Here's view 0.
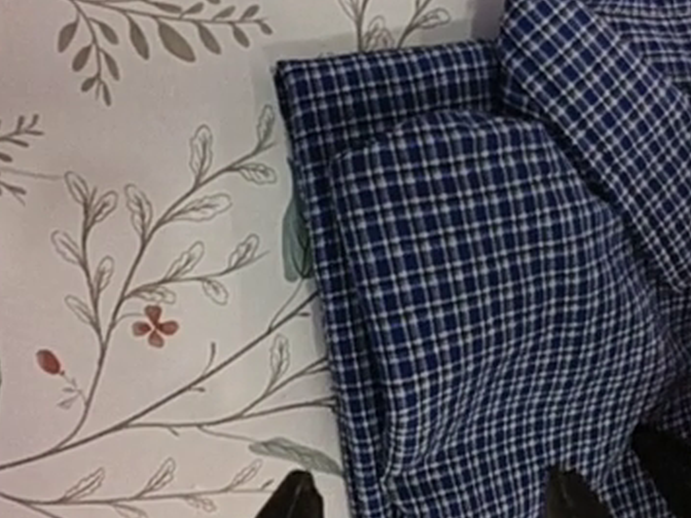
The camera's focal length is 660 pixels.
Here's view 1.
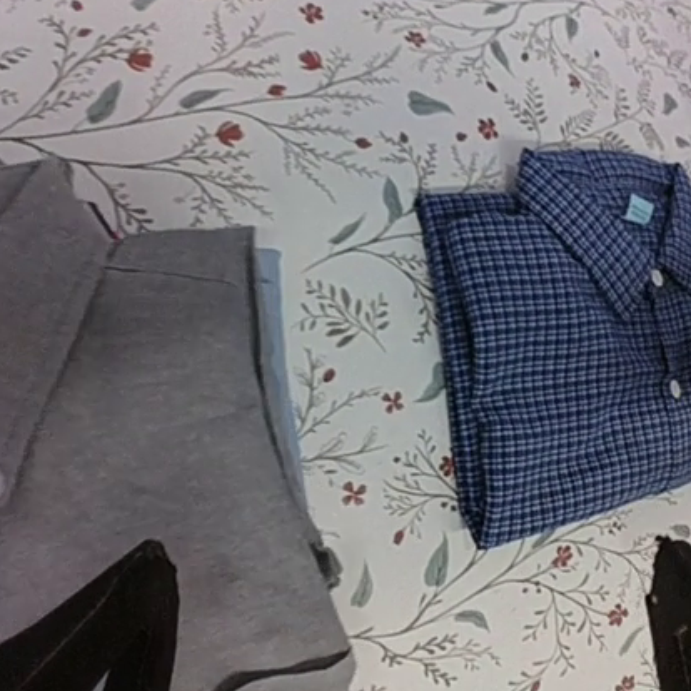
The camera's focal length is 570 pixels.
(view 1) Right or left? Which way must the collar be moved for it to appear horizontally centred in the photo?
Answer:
left
